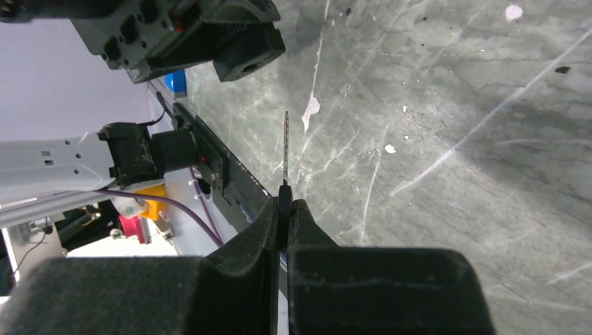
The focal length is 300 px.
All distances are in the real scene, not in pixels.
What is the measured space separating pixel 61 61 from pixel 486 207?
0.710 meters

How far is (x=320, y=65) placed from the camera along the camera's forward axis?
23.3 cm

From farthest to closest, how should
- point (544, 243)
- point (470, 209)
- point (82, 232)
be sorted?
point (82, 232) > point (470, 209) > point (544, 243)

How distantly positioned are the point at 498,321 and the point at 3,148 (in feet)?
1.453

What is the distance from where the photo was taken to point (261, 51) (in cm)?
20.6

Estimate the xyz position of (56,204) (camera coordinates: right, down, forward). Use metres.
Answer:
(-0.531, 0.083, 0.650)

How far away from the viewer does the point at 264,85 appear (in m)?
0.303

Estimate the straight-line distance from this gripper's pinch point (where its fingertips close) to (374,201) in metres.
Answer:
0.095

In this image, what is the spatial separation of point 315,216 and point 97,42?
21.1cm

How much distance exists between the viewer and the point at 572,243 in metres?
0.134

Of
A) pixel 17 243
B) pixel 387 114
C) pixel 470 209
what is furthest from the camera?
pixel 17 243

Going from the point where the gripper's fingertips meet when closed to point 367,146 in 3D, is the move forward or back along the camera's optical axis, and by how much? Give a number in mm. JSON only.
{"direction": "forward", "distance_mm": 67}

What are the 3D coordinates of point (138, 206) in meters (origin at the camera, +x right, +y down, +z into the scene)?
(-0.438, 0.108, 0.810)

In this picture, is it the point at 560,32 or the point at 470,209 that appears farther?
the point at 470,209

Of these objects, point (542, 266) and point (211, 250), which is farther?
point (211, 250)

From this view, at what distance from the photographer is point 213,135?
44.2cm

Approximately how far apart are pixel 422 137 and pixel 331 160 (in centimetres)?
8.6

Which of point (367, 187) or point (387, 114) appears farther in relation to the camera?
point (367, 187)

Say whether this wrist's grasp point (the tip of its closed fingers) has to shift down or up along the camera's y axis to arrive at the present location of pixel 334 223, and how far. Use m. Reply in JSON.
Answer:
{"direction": "down", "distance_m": 0.032}

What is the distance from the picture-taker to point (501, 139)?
14.6 centimetres

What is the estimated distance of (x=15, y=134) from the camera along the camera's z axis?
570mm

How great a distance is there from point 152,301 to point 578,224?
0.169 metres

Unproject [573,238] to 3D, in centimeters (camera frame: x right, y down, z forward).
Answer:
(12.1, 3.2, 13.3)

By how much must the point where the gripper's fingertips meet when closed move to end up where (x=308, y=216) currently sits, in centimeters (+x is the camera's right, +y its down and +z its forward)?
(0.8, 0.0, -3.5)

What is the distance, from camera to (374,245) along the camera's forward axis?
23.5 cm

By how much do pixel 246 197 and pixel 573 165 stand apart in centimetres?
33.8

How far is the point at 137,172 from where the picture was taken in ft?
1.321
